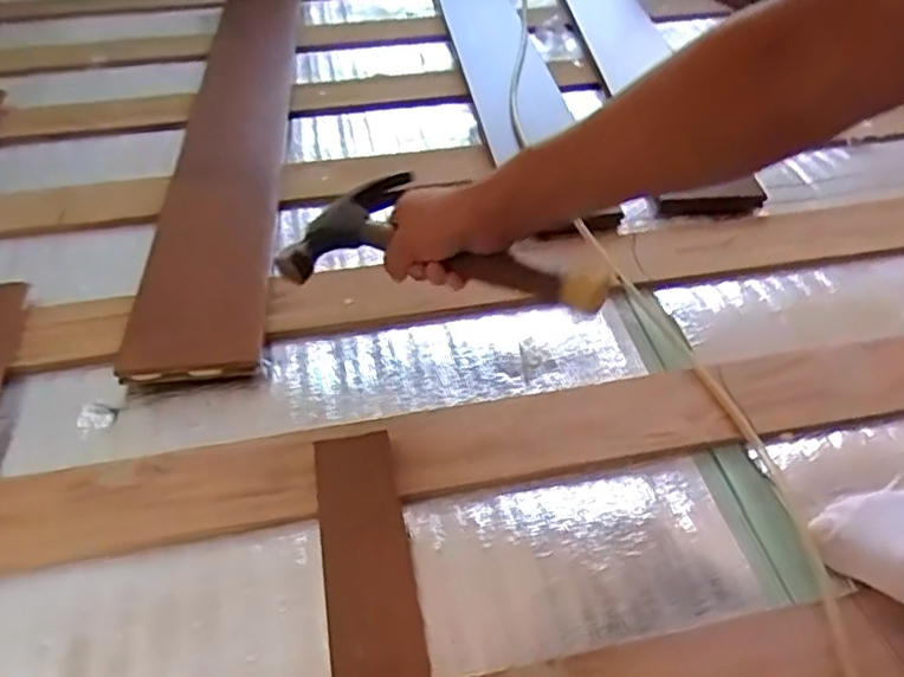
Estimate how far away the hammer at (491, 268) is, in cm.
61.5
